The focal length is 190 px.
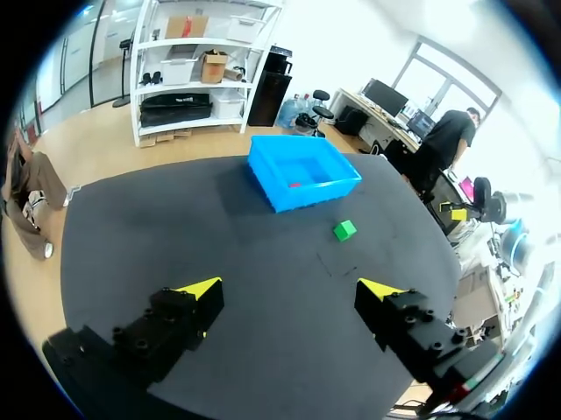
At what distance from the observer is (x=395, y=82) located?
2.486 meters

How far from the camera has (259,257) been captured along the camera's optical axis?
0.289m

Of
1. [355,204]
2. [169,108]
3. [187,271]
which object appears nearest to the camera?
[187,271]

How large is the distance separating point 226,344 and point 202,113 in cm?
179.9

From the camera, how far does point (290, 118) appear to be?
2.036 meters

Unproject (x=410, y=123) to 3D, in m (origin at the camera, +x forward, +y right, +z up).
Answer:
(2.118, 1.863, 1.384)

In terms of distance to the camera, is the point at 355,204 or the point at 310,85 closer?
the point at 355,204

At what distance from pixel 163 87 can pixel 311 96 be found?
6.007 ft

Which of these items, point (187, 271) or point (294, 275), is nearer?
point (187, 271)

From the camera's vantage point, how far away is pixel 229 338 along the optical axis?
0.193 meters

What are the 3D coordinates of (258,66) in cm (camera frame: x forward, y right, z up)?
(124.5, -27.4, 131.9)

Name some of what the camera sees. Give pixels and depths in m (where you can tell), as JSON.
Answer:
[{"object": "small red cube", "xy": [294, 185]}, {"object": "green cube", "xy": [344, 229], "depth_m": 0.357}]

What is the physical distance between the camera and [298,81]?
6.079 feet

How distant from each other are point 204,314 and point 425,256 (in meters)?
0.618

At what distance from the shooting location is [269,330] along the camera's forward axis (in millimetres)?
219

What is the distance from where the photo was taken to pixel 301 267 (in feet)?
0.998

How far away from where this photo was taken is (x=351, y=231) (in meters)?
0.358

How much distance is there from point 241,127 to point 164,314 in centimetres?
194.9
